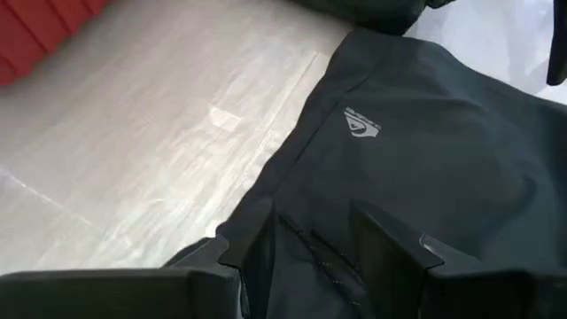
From the camera's point of view, which is nearer: point (522, 81) or point (388, 118)?
[1] point (522, 81)
[2] point (388, 118)
[2] point (388, 118)
depth check: point (254, 112) beyond point (211, 190)?
[1] Yes
[2] No
[1] Yes
Is it the case that point (243, 232) is closer to the camera than point (193, 122)?
[1] Yes
[2] No
[1] Yes
